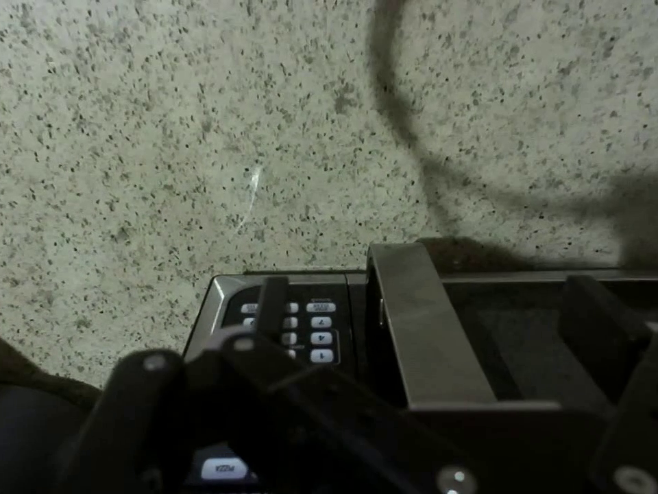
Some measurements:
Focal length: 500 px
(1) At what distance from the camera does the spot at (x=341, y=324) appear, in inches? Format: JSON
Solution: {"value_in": 10.6}
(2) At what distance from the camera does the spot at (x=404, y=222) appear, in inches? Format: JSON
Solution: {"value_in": 13.6}
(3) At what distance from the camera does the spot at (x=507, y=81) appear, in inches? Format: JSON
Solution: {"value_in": 12.2}
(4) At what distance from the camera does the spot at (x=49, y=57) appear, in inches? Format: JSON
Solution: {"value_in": 11.7}
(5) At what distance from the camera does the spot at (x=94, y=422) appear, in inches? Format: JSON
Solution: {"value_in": 3.5}
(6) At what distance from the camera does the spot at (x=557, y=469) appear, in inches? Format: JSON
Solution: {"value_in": 3.2}
